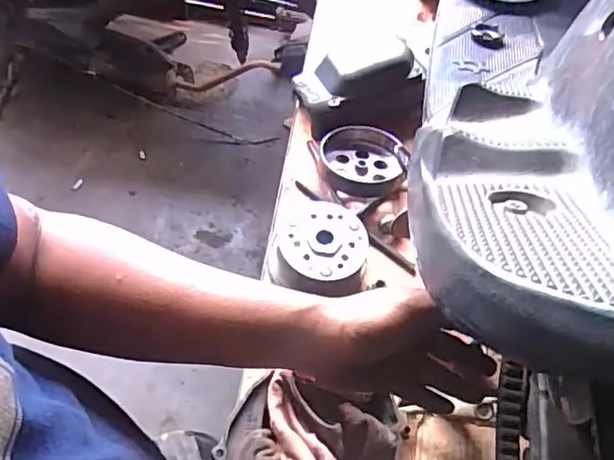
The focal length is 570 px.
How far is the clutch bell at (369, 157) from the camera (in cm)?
78.3
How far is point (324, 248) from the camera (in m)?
0.663
